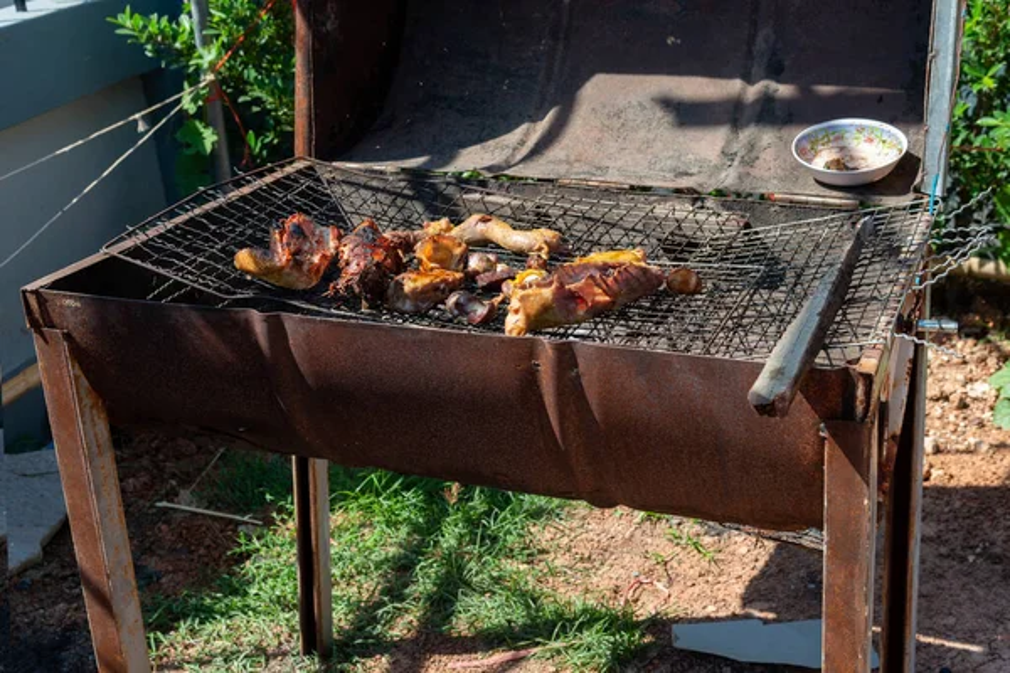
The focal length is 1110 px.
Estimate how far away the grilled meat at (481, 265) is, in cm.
308.2
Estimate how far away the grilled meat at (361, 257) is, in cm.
292.4
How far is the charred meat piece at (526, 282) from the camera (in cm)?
285.7
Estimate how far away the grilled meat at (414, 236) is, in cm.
322.9
